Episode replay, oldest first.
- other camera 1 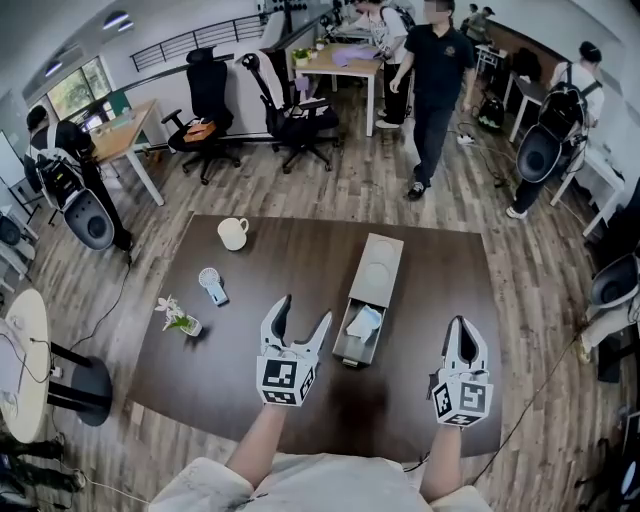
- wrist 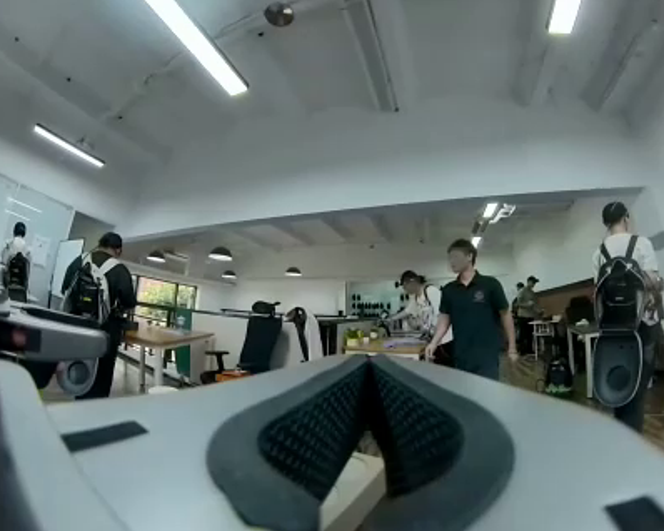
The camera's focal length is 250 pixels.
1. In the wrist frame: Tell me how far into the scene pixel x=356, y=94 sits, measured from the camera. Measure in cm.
257 cm
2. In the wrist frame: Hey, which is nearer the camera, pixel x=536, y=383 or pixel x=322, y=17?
pixel x=322, y=17
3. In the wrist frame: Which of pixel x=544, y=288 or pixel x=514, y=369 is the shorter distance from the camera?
pixel x=514, y=369
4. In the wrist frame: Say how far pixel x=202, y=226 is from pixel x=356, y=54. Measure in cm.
294 cm
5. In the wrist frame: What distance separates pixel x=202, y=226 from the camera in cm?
343 cm
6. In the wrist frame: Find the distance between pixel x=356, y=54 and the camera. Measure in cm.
203 cm
